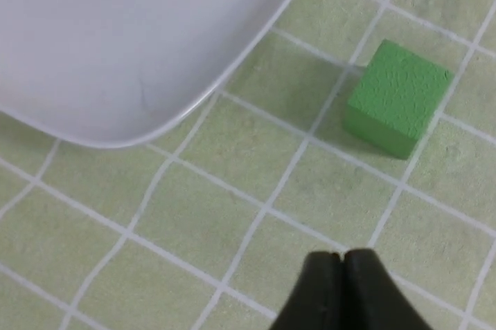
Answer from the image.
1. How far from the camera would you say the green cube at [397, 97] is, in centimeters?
Depth: 26.2 cm.
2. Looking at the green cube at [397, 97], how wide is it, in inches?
Roughly 1.3 in.
